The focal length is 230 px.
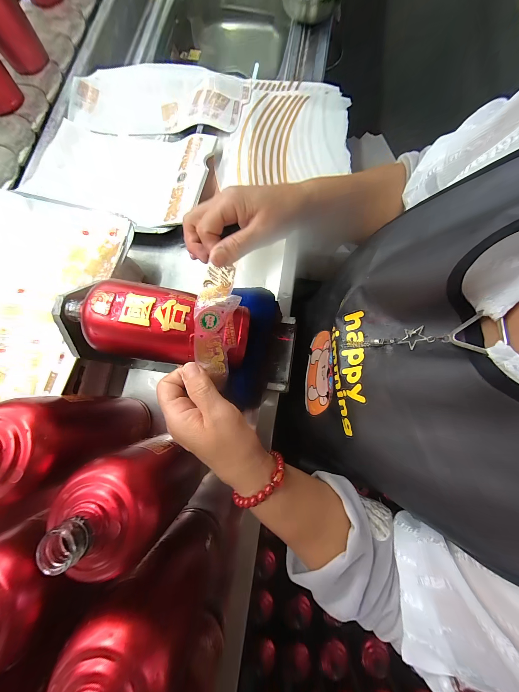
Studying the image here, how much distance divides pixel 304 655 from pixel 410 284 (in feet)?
3.245

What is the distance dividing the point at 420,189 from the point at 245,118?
0.366m

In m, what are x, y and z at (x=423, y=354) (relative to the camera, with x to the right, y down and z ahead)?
(0.124, 0.007, 0.173)

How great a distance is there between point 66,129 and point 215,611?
82.1 cm

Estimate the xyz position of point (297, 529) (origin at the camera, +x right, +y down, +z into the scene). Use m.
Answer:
(0.033, 0.159, 0.198)

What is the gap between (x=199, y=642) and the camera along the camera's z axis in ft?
0.808

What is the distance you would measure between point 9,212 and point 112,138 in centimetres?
24.6

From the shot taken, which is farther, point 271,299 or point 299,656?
point 299,656

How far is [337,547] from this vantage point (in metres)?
0.208

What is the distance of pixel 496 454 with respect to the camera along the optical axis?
13.1cm

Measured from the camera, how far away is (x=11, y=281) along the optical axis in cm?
33.7

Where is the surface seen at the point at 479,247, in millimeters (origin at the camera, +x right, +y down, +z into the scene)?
(126, -56, 130)

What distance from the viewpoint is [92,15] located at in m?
0.525

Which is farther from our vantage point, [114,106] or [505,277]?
[114,106]

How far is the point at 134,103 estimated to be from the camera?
1.447ft

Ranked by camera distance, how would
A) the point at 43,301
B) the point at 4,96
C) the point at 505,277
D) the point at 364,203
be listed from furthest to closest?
the point at 4,96
the point at 43,301
the point at 364,203
the point at 505,277

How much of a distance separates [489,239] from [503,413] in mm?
98

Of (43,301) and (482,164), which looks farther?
(43,301)

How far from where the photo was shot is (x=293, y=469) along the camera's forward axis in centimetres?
24.4

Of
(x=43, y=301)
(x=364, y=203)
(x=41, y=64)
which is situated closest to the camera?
(x=364, y=203)

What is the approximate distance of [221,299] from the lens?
21.9 cm

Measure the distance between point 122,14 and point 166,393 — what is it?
2.922 ft

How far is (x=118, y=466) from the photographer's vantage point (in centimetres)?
18.1
